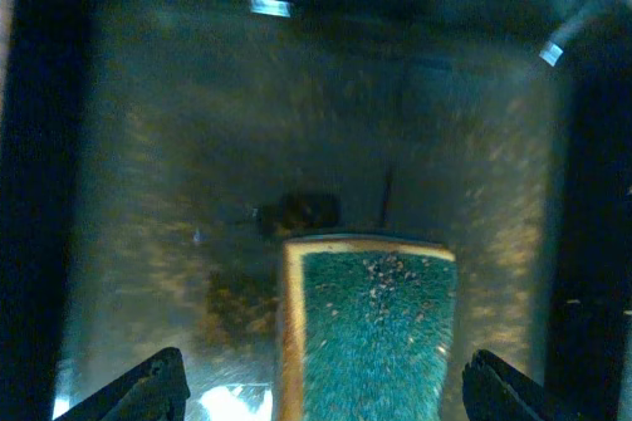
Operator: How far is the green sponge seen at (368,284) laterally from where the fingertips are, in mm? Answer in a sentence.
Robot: To be in line with the green sponge seen at (368,284), the fingertips should slide 13 mm right.
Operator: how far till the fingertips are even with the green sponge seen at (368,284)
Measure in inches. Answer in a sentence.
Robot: The fingertips would draw level with the green sponge seen at (368,284) after a forward move of 1.2 in.
